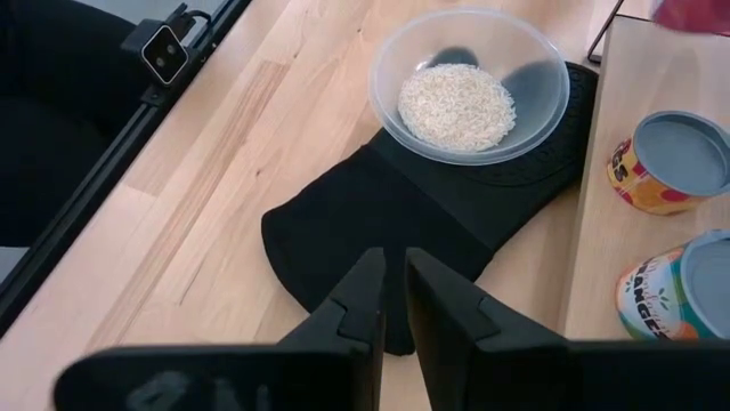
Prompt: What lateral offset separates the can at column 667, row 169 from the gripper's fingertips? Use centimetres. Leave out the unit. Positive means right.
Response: 18.8

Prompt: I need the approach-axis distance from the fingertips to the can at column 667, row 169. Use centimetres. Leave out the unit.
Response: 13.7

